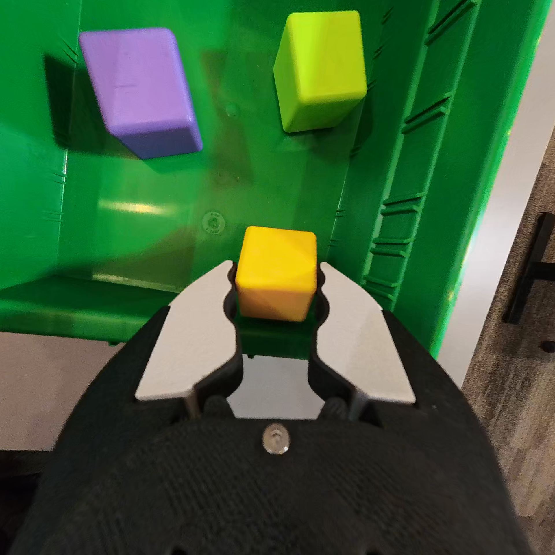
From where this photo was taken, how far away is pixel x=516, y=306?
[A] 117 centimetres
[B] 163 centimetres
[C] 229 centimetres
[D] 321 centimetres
A
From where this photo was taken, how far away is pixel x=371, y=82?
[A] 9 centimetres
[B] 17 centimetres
B
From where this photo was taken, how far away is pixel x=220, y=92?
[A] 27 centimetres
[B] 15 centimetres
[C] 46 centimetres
B
